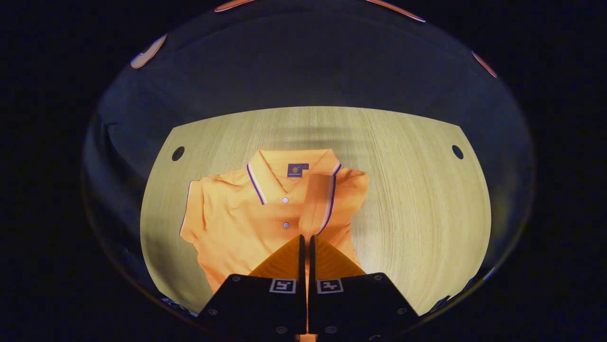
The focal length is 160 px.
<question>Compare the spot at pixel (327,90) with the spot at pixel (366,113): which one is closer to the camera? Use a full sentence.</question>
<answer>Looking at the spot at pixel (327,90) and the spot at pixel (366,113), what sits nearer the lens is the spot at pixel (327,90).</answer>
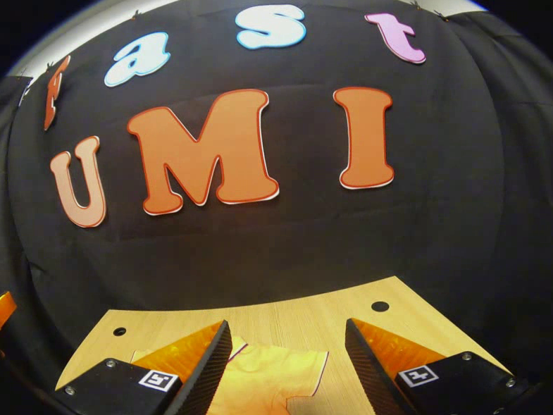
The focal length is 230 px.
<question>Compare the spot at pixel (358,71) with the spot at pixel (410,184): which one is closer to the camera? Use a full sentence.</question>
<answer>Looking at the spot at pixel (358,71) and the spot at pixel (410,184), what sits nearer the lens is the spot at pixel (358,71).</answer>
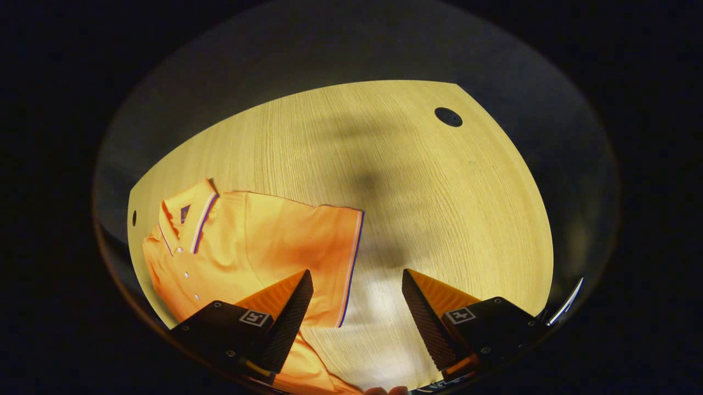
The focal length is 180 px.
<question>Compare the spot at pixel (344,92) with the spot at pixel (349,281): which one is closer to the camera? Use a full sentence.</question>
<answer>Looking at the spot at pixel (344,92) and the spot at pixel (349,281), what sits nearer the lens is the spot at pixel (349,281).</answer>
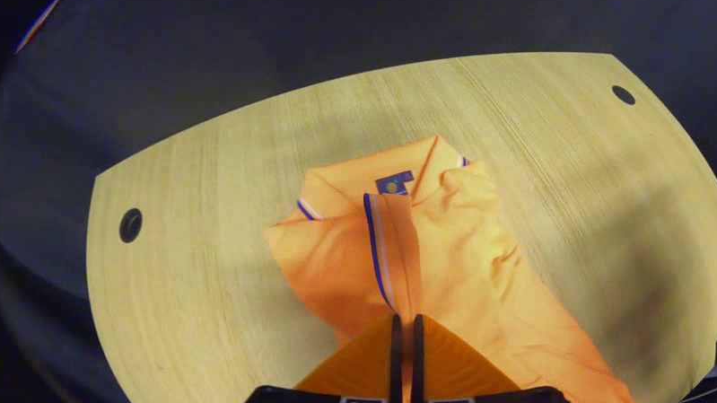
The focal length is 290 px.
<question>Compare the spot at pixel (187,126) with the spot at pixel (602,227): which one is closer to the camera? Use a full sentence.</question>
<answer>Looking at the spot at pixel (187,126) and the spot at pixel (602,227), what sits nearer the lens is the spot at pixel (602,227).</answer>
